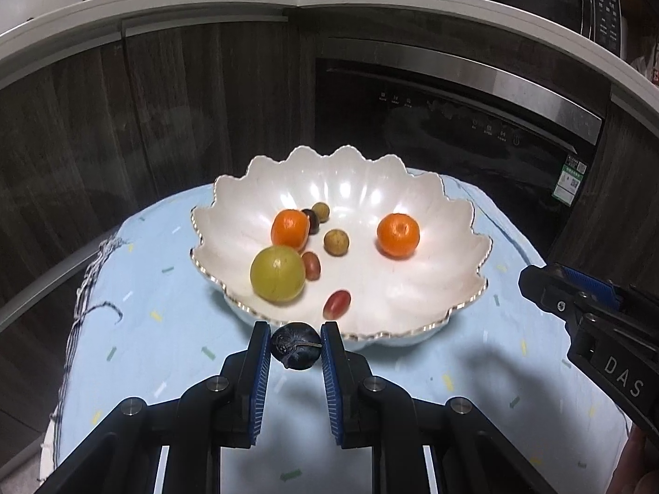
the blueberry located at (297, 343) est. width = 2 centimetres
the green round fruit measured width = 5 centimetres
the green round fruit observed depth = 23 centimetres
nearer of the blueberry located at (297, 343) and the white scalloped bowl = the blueberry
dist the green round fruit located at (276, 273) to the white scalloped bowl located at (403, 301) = 12 centimetres
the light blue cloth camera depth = 21 centimetres
